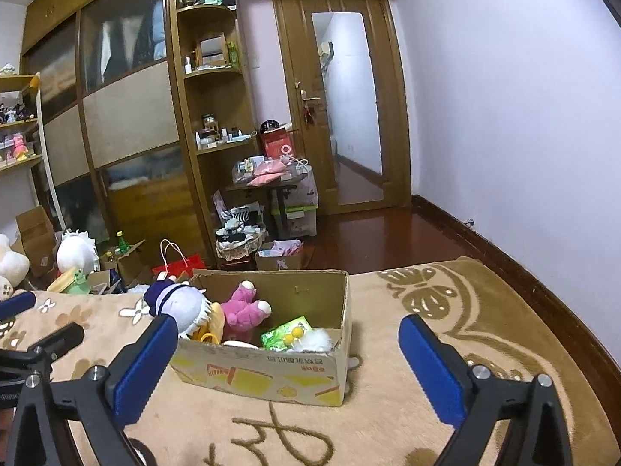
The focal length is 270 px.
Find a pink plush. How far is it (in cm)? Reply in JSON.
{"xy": [245, 314], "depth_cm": 36.1}
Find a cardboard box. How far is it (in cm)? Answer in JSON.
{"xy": [300, 378], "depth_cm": 25.6}
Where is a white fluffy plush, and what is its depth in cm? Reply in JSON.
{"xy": [76, 250], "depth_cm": 93.1}
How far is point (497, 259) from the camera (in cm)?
109.4
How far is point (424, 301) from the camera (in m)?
0.414
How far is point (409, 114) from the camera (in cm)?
178.9
